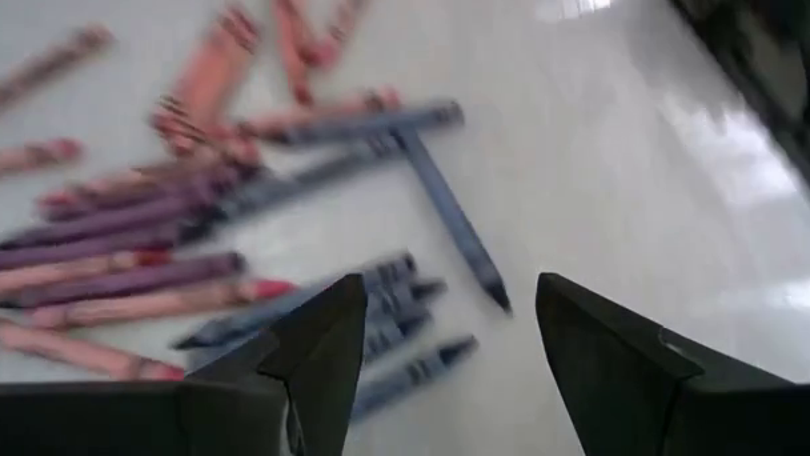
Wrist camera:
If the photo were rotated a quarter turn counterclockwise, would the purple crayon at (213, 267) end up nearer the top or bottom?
bottom
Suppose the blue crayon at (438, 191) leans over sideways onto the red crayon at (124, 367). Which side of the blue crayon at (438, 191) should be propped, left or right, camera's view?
left
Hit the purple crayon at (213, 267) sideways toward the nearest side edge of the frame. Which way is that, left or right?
left
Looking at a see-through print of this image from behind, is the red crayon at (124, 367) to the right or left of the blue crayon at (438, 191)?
right
